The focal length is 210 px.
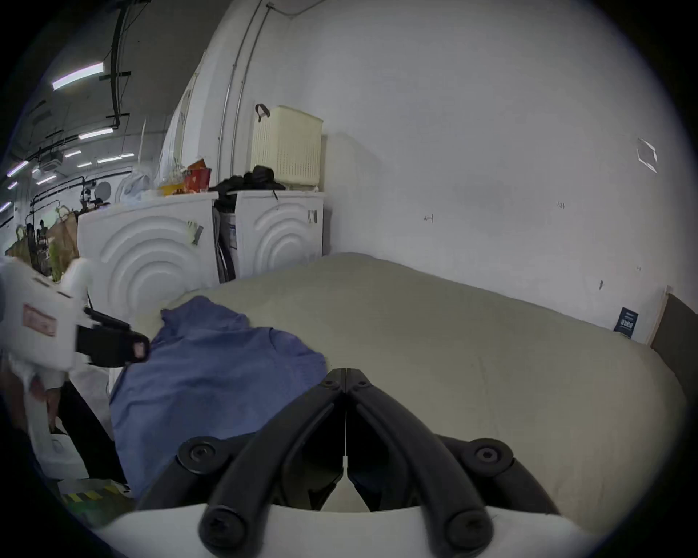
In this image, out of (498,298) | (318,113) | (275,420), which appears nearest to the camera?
(275,420)

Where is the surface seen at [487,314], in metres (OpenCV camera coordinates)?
(0.458, 0.117, 0.580)

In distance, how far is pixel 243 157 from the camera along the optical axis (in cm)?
138.5

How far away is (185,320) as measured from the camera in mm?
425

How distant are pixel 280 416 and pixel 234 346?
39.1cm

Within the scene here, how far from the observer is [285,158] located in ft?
3.10

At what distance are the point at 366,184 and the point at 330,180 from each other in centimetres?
27.9

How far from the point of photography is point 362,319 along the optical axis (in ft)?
1.73

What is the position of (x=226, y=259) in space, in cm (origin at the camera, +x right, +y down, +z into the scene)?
(-57.9, -9.6, 86.2)

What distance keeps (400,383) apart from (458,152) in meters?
1.00

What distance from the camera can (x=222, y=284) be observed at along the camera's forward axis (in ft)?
2.15

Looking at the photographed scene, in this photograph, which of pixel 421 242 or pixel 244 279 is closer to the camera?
pixel 244 279

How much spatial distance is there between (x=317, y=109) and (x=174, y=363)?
162.9cm

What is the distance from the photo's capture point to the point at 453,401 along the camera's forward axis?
278 mm

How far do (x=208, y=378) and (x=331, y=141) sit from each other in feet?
4.57

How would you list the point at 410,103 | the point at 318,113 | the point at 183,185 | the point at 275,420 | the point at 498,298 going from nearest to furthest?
the point at 275,420 < the point at 183,185 < the point at 498,298 < the point at 410,103 < the point at 318,113

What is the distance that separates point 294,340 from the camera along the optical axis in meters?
0.40

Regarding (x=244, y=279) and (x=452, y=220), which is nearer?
(x=244, y=279)

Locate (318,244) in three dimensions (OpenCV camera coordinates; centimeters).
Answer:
(-18.3, -20.9, 121.8)

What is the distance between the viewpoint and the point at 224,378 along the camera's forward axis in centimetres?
29.8

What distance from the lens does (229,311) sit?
0.49m

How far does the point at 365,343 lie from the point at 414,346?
10.9 cm

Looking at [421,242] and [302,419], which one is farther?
[421,242]
